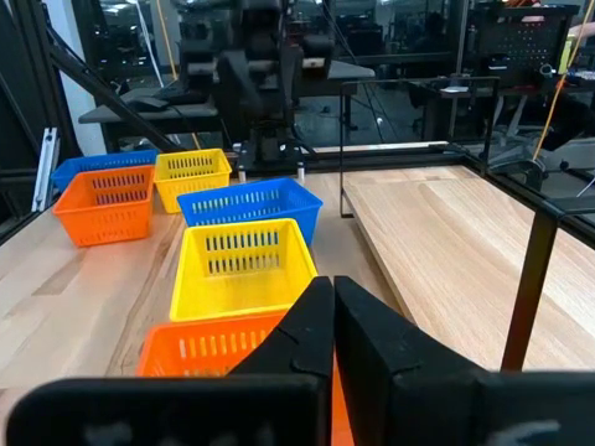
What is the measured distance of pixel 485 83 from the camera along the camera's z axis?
7.749 ft

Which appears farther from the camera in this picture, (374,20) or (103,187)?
(374,20)

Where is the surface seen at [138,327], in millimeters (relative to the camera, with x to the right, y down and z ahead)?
(-144, 95, 360)

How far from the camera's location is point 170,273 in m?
0.446

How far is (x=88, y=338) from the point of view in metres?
0.348

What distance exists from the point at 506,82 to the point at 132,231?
248.1 cm

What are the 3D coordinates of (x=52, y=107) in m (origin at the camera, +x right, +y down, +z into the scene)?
(-0.415, -0.196, 0.671)

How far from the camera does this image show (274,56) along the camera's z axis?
1.455 feet

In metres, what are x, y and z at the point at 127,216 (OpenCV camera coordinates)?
(-0.215, -0.009, 0.502)

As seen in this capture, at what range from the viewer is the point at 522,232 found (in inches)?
19.79

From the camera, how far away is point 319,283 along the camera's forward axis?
100mm

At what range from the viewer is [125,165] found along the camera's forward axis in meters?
0.663

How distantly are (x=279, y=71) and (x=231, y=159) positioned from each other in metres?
0.369

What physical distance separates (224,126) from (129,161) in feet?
1.602

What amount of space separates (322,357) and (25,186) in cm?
83.8

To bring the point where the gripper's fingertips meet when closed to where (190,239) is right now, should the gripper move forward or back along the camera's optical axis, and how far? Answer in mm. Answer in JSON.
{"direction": "forward", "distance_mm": 282}

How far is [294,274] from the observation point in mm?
392

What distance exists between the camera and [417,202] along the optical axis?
1.968 ft

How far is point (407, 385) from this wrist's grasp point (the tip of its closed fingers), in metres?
0.054

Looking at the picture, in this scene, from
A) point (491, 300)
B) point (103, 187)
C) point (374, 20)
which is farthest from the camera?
point (374, 20)

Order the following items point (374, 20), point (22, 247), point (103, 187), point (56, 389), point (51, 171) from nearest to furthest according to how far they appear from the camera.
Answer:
1. point (56, 389)
2. point (22, 247)
3. point (103, 187)
4. point (51, 171)
5. point (374, 20)

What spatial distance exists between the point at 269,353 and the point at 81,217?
1.629 feet

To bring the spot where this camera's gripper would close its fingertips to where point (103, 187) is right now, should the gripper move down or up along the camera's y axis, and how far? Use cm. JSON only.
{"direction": "up", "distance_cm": 7.1}

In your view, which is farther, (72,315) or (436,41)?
(436,41)

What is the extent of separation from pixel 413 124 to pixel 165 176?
3.149m

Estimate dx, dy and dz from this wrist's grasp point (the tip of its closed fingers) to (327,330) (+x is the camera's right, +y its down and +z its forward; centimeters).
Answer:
(-0.4, 0.1, -3.6)

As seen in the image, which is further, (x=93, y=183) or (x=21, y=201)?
(x=21, y=201)
